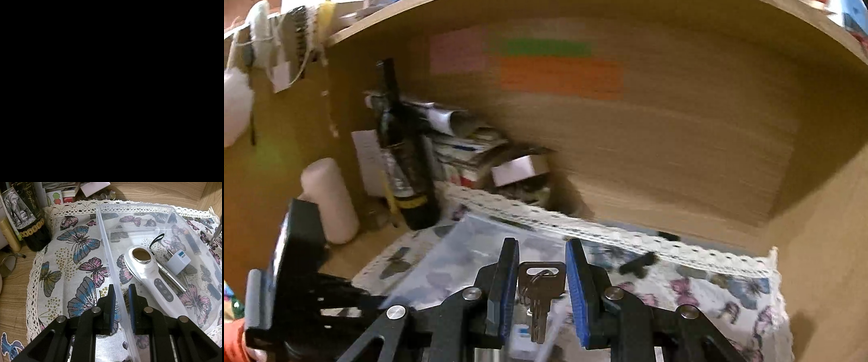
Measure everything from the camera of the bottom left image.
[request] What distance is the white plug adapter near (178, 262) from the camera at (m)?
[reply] I'd say 0.170 metres.
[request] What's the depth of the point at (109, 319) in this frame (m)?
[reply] About 0.076 metres.
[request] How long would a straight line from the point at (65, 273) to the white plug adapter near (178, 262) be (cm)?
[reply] About 19.5 centimetres.
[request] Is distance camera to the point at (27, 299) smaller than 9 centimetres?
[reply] no
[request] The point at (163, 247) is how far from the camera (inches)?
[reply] Somewhere near 8.8 inches.
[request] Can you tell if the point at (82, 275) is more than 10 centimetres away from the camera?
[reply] yes
